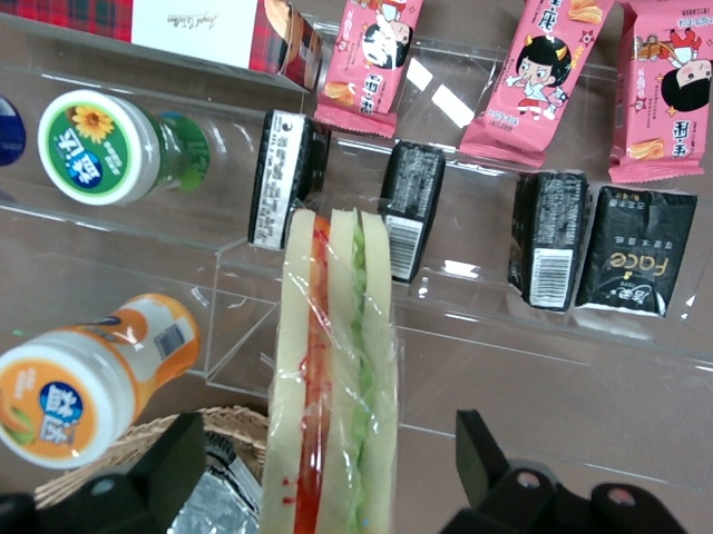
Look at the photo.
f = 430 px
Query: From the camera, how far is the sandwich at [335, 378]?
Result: 0.172 m.
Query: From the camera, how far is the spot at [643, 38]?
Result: 0.265 m.
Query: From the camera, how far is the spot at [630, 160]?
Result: 0.285 m.
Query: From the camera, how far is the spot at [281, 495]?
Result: 0.148 m.
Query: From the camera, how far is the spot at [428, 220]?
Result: 0.229 m.
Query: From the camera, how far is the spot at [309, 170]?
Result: 0.234 m.
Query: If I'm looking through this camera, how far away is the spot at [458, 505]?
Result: 0.422 m.
